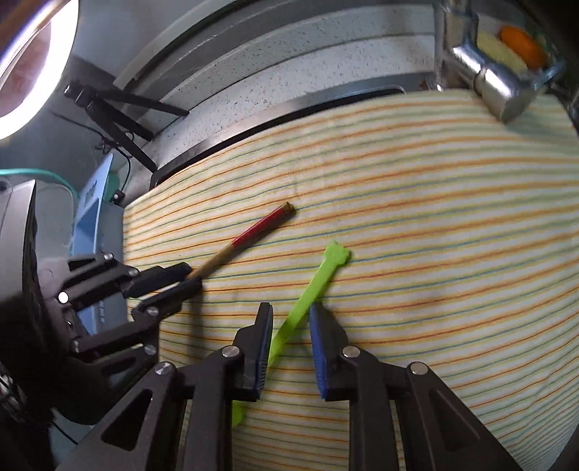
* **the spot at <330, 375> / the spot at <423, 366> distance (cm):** 3.5
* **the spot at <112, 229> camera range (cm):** 20.8
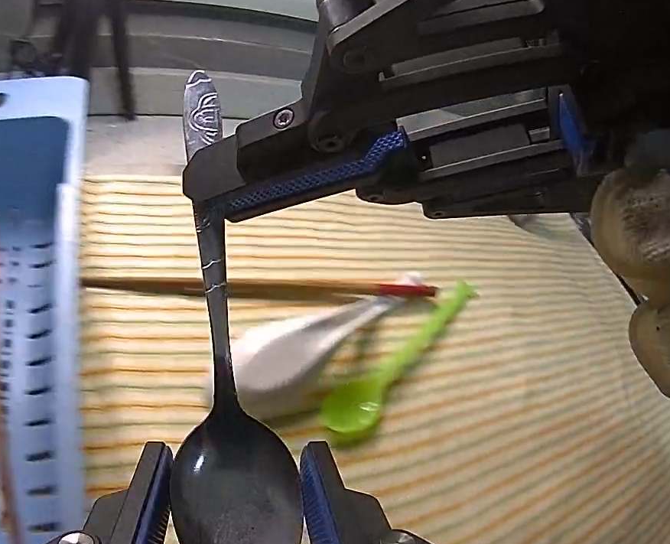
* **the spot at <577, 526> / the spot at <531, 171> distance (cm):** 21.5
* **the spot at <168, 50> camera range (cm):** 39.2
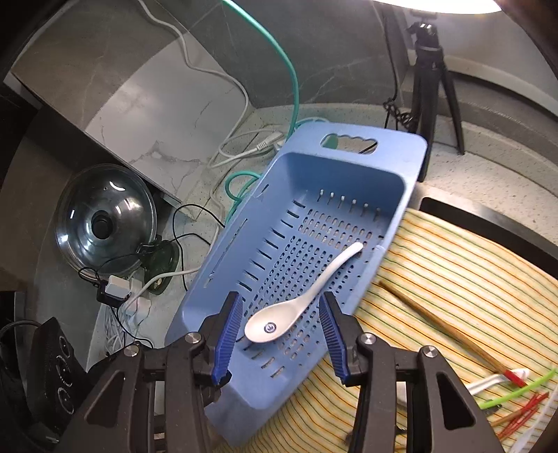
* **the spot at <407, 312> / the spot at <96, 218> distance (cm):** 59.2
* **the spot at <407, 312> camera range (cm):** 16.6
